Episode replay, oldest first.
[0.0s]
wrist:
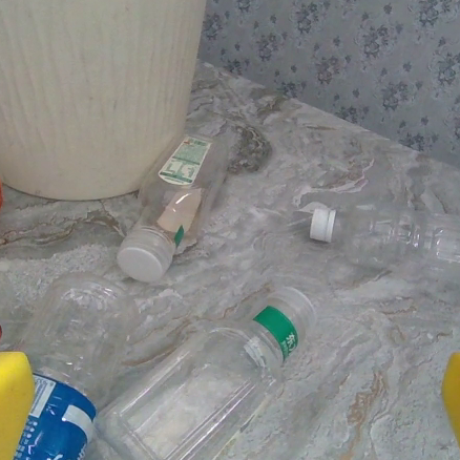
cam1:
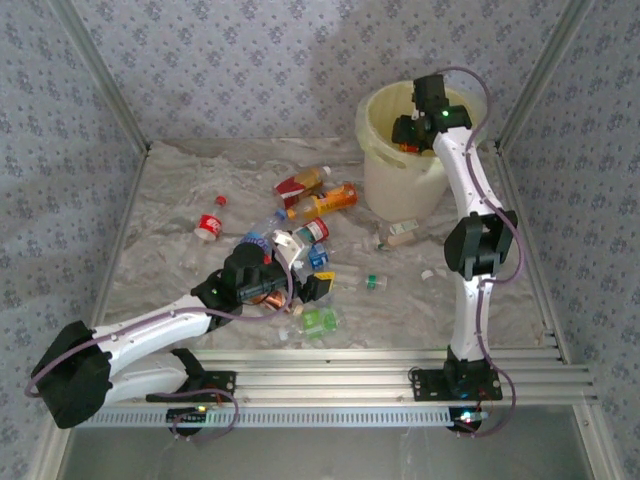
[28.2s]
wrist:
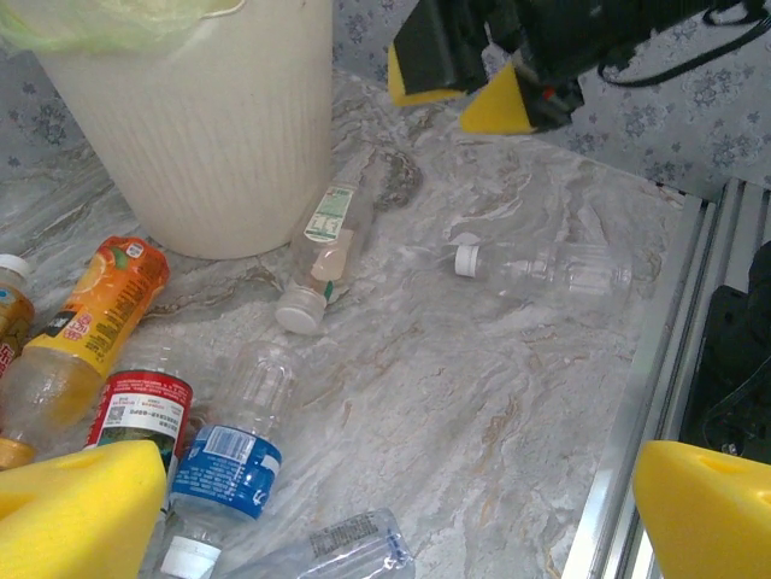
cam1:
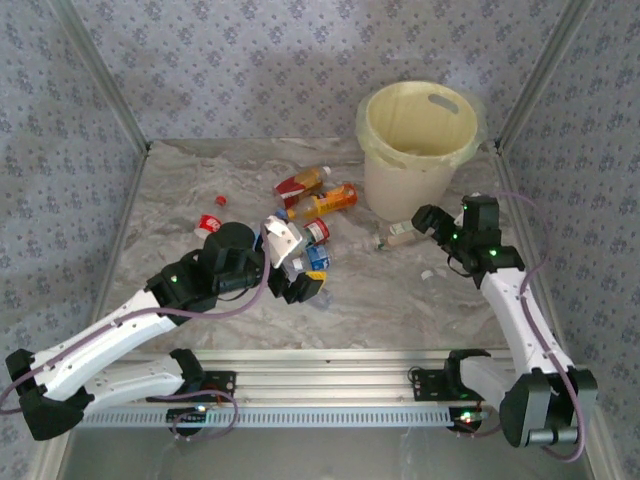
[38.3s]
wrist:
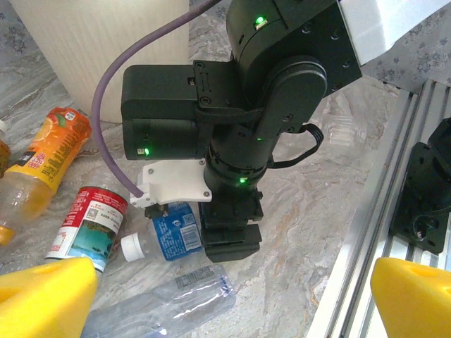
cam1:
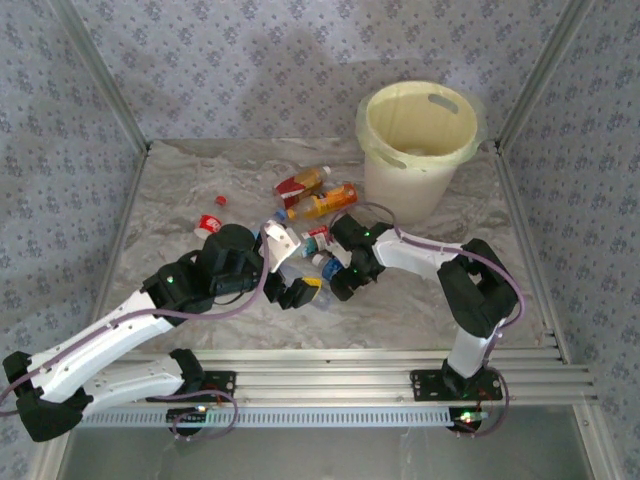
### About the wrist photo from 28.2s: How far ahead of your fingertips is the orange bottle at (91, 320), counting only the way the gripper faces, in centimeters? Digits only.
25.6

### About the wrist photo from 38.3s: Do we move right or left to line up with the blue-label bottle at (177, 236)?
left

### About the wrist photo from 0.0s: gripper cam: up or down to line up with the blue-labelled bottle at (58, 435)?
down

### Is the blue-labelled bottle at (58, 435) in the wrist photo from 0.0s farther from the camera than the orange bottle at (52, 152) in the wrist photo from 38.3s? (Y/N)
N

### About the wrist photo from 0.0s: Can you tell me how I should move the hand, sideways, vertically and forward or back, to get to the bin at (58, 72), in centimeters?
left by 13.3, up by 4.0 and forward by 25.2

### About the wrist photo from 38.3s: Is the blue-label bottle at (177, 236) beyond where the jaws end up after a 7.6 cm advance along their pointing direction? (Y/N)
Y

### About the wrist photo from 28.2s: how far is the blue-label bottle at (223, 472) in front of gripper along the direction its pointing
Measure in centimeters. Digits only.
15.1

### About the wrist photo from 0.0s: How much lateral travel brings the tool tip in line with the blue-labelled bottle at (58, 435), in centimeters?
left by 8.6

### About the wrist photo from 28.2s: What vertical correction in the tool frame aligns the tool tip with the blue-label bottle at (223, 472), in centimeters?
down by 16.3

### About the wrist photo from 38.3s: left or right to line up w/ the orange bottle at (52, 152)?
left

